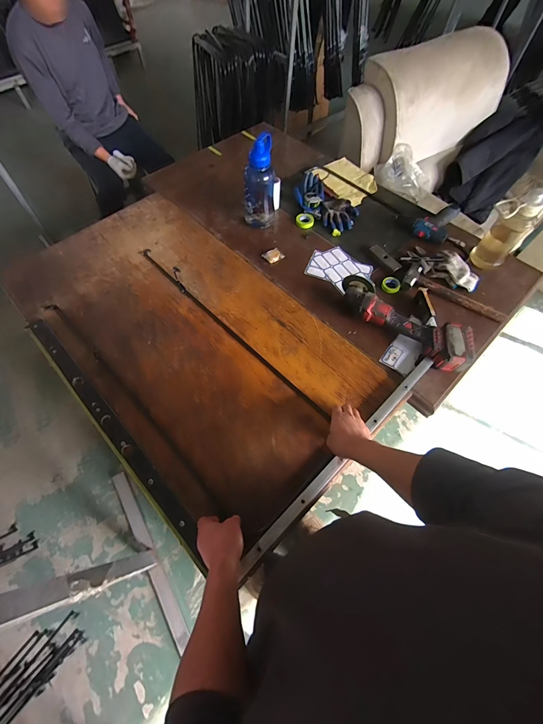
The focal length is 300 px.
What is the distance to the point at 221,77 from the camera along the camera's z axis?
1777 millimetres

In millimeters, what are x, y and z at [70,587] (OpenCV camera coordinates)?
(-481, 538, 727)

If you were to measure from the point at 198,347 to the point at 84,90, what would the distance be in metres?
1.78

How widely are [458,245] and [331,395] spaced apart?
762mm

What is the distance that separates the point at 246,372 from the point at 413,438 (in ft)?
3.58

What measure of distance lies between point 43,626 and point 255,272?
1.52 metres

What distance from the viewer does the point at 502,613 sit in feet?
0.80

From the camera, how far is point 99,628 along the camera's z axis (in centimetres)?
116.1

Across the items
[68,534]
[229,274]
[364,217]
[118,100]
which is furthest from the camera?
[118,100]

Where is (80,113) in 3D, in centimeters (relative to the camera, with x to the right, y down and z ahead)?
(-103.3, -134.9, 165.1)

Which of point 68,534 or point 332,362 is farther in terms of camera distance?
point 68,534

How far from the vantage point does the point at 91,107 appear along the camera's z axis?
168.5 cm

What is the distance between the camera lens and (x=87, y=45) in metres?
1.57

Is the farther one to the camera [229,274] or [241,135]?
[241,135]

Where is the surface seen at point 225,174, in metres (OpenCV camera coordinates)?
(-0.195, -0.792, 1.283)

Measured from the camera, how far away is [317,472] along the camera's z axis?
0.70 meters

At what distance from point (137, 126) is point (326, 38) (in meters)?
1.35

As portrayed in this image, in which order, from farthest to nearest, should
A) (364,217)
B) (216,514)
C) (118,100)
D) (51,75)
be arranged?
(118,100)
(51,75)
(364,217)
(216,514)

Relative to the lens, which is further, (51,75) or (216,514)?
(51,75)

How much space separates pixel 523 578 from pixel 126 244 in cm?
124.3

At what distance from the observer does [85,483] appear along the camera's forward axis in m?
1.40

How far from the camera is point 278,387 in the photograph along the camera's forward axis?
80.9 centimetres

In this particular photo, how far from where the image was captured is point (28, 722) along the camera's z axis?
104.6 cm
